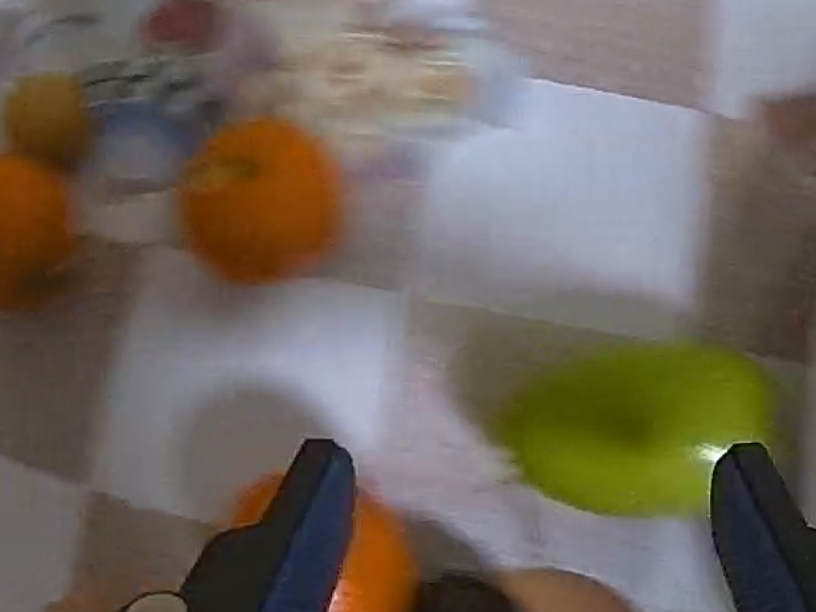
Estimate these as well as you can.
Passing an item from the spot of the green fruit at (624, 431) to the spot of the orange at (263, 187), which image direction does it move: right or left? left
If you scatter-plot the objects' pixel coordinates on matplotlib's default y-up axes without inverting them, which of the green fruit at (624, 431) or the orange at (263, 187) is plotted higher? the green fruit
To make the orange at (263, 187) bump the green fruit at (624, 431) by a sideways shove, should the shove go rightward or leftward, as the camera sees it? rightward
